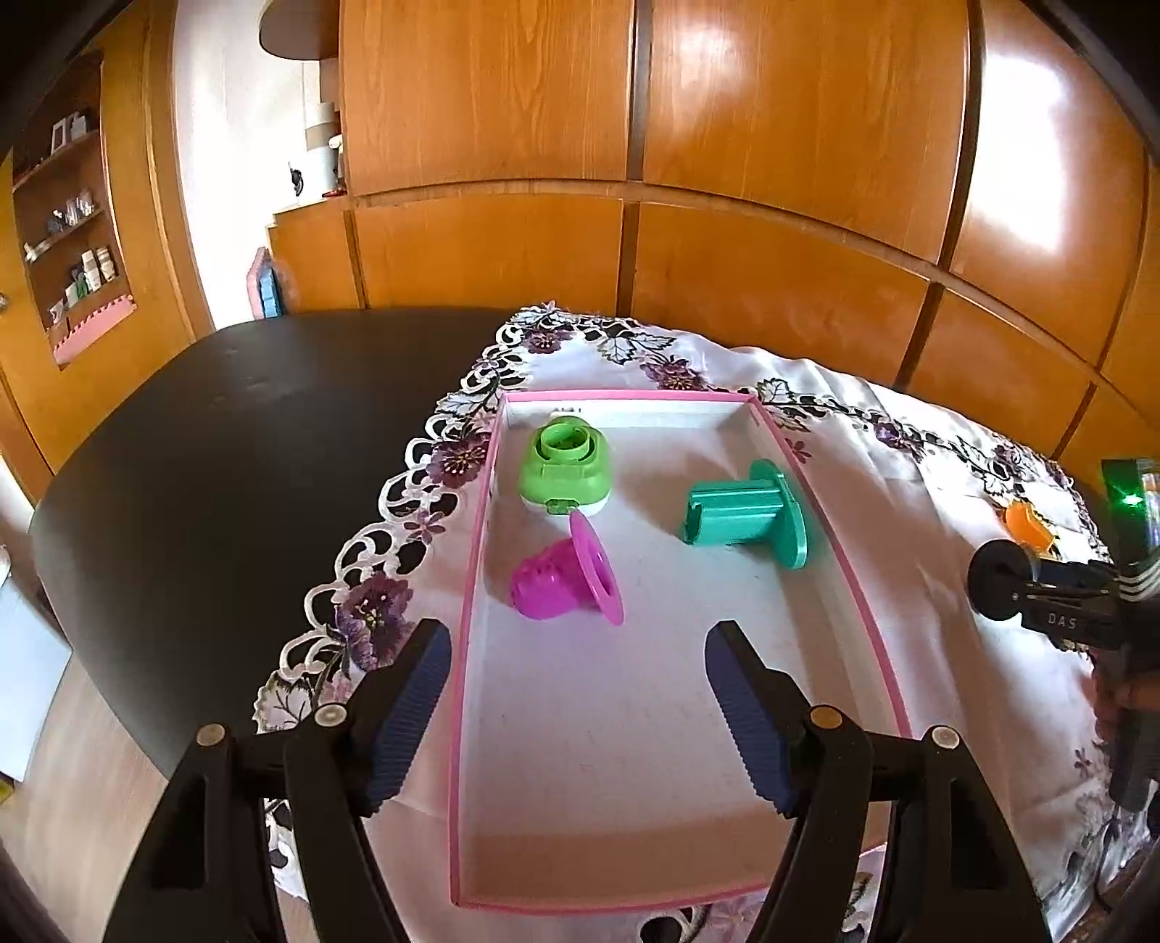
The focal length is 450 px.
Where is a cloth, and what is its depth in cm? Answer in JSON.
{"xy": [912, 482], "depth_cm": 30.2}
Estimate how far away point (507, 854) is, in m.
0.134
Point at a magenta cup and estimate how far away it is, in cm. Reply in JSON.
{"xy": [565, 577], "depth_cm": 18.8}
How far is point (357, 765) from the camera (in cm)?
6.2
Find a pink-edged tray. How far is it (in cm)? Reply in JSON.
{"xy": [602, 787], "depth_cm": 15.6}
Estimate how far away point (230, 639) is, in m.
0.194
